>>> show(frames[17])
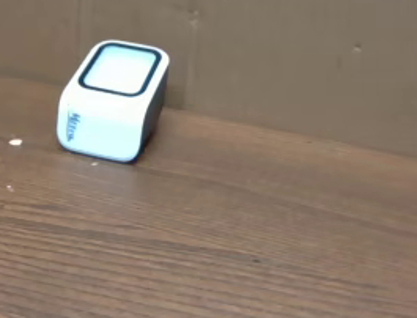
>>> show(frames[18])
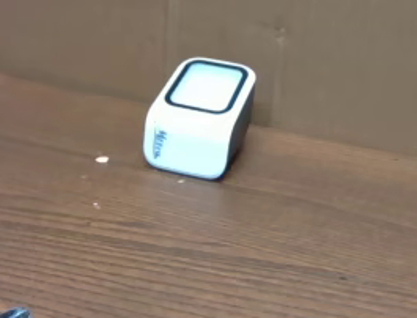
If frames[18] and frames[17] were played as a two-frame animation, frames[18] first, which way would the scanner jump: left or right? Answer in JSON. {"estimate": "left"}
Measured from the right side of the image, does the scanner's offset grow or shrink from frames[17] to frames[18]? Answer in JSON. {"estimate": "shrink"}
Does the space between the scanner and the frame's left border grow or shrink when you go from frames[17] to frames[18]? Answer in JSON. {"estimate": "grow"}
